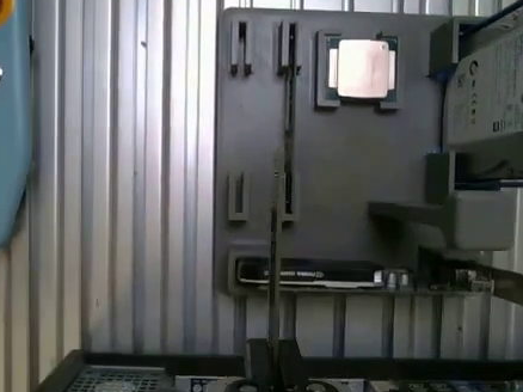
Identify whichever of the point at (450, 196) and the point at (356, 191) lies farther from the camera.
point at (356, 191)

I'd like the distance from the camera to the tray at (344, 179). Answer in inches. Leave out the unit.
14.4

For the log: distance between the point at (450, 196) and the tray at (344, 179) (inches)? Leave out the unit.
5.1

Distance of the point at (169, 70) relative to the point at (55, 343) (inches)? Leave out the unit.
9.0

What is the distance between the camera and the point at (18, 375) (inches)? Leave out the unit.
13.7

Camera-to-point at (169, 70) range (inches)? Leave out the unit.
14.2

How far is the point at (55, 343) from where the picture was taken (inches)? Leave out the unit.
13.8

